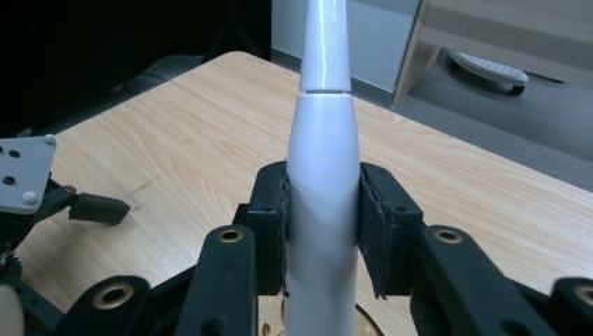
> Work out how far the white toothbrush handle at pixel (x=322, y=182) is from the camera's viewpoint. Tell me briefly.
Estimated at 9 cm.
> How far back from the lens is point (x=144, y=46)? Answer in a sentence.
Its depth is about 135 cm.
> Tell me the distance from the viewpoint to point (x=340, y=238). Tell me briefly.
About 9 cm from the camera.
> nearer the camera? point (x=534, y=195) or point (x=378, y=44)
Answer in a sentence.
The nearer one is point (x=534, y=195).
